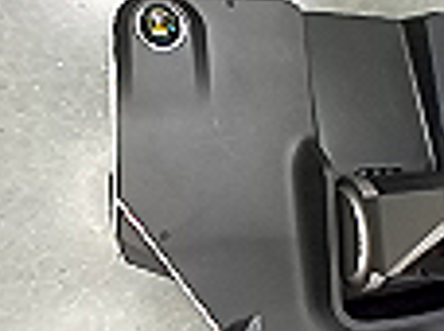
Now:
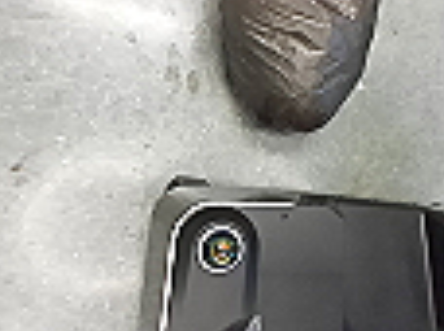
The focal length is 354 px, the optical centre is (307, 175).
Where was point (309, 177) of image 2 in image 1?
hidden
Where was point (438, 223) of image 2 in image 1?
[416, 22]
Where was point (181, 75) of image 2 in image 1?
out of view
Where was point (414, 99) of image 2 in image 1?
out of view
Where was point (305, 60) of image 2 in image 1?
out of view
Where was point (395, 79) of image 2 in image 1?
out of view
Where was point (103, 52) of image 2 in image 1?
out of view
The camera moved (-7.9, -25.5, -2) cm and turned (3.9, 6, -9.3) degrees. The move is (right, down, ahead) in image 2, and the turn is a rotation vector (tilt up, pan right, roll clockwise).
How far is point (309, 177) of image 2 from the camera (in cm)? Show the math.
Same point in image 1: hidden, so can't triangulate
Estimated depth ~ 77.5 cm
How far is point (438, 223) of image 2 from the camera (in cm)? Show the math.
Same point in image 1: (416, 22)
Lens distortion: small
With the camera's turn undone = (416, 22) rotated by (-3.9, -6, 9.3) degrees = (394, 69)
Shift in y = 69 - 223 = -154 px
Pixels from centre = 69 - 175 = -106 px
Depth = (focal length * move down - pixels from centre * move ahead) / shift = (354 * (-25.5) - (-106) * (-2)) / (-154) = (-9027 - 212) / (-154) = -9239 / (-154) = 60.0 cm
